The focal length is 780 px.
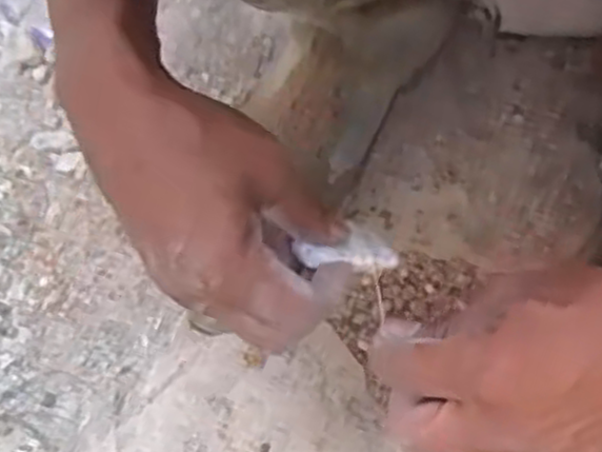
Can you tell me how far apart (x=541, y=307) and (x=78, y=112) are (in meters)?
0.200

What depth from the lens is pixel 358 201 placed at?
0.528 metres

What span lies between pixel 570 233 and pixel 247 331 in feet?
0.808

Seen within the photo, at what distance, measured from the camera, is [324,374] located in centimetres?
48.1

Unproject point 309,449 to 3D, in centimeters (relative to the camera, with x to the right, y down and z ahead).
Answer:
(0.7, 13.2, 45.3)

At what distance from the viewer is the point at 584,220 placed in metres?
0.487

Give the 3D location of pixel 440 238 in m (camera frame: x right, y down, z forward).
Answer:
(0.092, 0.009, 0.500)

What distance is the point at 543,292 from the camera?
290 millimetres

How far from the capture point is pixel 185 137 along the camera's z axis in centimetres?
31.3

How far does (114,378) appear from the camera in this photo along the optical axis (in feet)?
1.746

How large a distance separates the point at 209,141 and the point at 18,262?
13.13 inches

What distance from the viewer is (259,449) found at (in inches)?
18.02

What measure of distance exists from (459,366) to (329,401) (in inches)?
7.68

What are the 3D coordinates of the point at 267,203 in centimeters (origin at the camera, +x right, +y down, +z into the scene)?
(-1.3, -0.9, 33.6)

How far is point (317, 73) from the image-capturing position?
1.631ft

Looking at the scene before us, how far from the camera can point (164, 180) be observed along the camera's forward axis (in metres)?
0.313

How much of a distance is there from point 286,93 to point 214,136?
0.205m

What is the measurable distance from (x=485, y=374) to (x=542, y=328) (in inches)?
1.06
